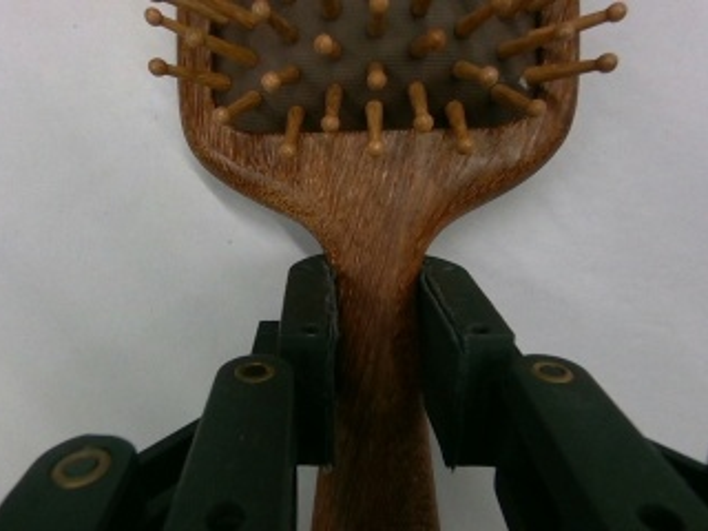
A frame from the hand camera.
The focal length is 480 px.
| the brush handle seen at column 377, row 332 camera depth | 8.5 cm. |
| point column 140, row 111 camera depth | 11.0 cm. |
| point column 700, row 209 camera depth | 12.0 cm. |
| point column 149, row 38 camera depth | 11.1 cm. |
| point column 328, row 302 camera depth | 7.8 cm. |
| point column 580, row 339 camera depth | 11.6 cm. |
| nearest to cam (point column 487, row 235|point column 512, row 131) | Point column 512, row 131. |
